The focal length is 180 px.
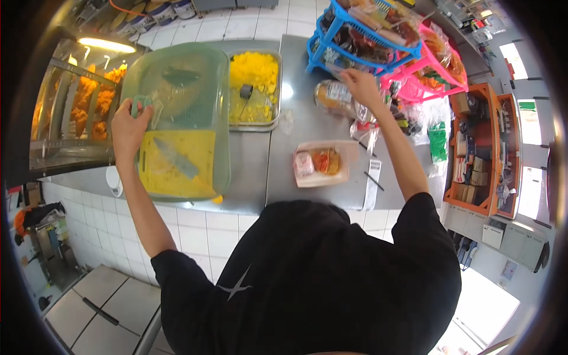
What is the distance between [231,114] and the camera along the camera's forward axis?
23.03 inches

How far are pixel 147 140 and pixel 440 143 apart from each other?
1.389 metres

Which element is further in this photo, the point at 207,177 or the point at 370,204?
the point at 370,204

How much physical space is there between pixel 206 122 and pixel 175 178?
9.46 inches

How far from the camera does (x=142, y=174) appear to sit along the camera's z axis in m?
0.586

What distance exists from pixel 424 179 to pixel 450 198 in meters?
2.362

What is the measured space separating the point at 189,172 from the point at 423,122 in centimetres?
105.0

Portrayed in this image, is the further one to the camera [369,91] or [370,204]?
[370,204]

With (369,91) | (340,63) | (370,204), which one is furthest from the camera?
(370,204)

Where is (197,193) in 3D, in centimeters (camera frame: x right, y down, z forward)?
(-31.2, 4.3, 60.7)

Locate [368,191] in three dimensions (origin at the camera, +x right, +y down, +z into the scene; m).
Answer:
(0.349, 0.038, 0.683)

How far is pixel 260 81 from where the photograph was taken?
55.6cm

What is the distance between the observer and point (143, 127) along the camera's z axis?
0.247 m

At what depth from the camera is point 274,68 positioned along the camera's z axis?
1.804 ft

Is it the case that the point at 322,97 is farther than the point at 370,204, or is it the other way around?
the point at 370,204

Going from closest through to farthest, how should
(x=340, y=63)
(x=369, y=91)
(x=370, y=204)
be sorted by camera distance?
(x=369, y=91), (x=340, y=63), (x=370, y=204)

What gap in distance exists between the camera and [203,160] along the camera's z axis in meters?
0.605

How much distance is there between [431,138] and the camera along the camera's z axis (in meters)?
0.673

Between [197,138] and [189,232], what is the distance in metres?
1.220

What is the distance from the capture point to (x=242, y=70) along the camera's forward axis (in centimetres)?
53.2

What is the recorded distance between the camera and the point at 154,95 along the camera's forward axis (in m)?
0.503

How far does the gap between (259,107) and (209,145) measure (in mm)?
222

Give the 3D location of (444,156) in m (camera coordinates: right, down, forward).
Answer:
(0.868, -0.137, 0.681)
